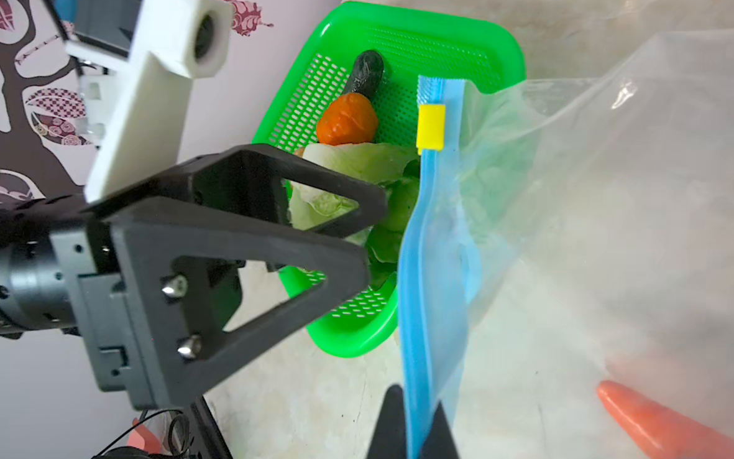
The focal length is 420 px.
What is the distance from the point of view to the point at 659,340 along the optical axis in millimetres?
247

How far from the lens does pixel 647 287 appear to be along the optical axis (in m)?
0.257

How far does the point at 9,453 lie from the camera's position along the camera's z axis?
723 mm

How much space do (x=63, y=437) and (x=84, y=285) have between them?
758mm

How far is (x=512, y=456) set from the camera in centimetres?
30.0

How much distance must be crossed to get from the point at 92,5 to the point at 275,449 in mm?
457

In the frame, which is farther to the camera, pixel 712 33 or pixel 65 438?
pixel 65 438

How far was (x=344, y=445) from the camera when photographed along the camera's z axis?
1.396 feet

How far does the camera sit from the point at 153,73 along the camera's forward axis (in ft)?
0.526

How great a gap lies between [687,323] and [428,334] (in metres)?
0.232

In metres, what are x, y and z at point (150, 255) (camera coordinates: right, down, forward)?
(-0.067, 0.006, 0.143)

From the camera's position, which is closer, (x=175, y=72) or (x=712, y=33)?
(x=175, y=72)

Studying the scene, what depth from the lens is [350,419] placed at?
0.427m

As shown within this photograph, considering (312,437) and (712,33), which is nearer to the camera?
(712,33)

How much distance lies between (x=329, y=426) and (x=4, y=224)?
0.332m

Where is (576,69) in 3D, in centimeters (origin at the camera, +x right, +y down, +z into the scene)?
(18.2, -13.0, 33.2)

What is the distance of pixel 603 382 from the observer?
265mm
